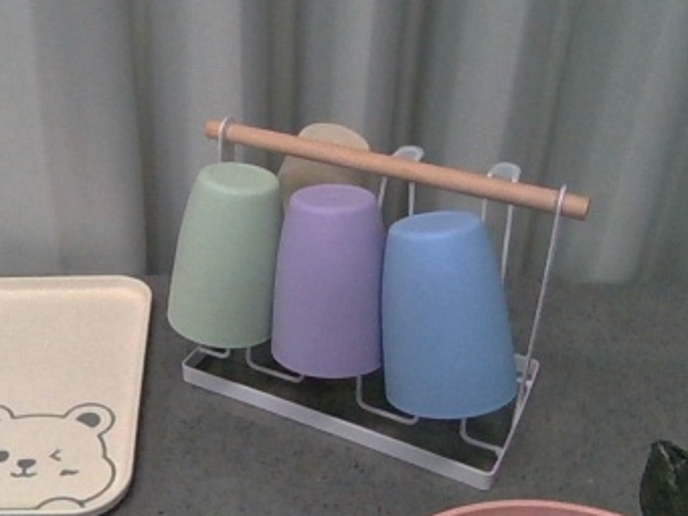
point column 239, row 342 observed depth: 0.53 metres
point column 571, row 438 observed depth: 0.57 metres
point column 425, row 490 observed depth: 0.51 metres
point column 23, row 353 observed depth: 0.60 metres
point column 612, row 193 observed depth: 0.74 metres
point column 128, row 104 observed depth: 0.66 metres
